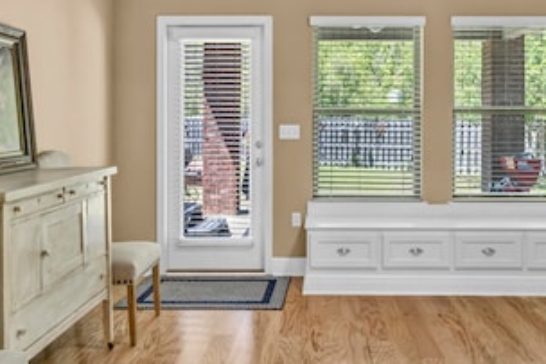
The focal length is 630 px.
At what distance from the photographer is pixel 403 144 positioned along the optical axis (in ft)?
16.1

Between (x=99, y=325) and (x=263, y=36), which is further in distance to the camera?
(x=263, y=36)

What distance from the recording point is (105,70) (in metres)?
4.81

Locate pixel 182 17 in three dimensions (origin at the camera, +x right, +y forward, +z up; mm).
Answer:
(-712, 4881, 1308)

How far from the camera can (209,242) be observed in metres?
5.10

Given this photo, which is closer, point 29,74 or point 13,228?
point 13,228

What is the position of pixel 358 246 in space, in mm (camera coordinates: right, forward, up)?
(616, 4518, -451)

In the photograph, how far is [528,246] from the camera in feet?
14.4

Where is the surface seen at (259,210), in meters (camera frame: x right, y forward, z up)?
(-0.10, 5.01, -0.21)

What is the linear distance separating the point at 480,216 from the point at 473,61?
1204 millimetres

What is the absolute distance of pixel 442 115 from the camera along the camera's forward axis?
4.80 meters

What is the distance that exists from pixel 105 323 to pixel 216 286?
1300mm

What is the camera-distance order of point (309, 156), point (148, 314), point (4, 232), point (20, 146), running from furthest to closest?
point (309, 156), point (148, 314), point (20, 146), point (4, 232)

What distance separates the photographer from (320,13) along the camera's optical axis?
15.7 ft

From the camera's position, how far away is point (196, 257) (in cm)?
513

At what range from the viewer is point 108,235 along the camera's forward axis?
3.51m

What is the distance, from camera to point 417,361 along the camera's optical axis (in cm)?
328

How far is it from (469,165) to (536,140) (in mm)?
561

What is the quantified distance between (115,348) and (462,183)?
9.23ft

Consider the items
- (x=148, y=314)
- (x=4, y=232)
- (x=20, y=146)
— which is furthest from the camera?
(x=148, y=314)

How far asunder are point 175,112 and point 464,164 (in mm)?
2325

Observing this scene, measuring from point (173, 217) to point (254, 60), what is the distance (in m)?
1.41

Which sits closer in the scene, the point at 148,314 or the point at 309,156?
the point at 148,314
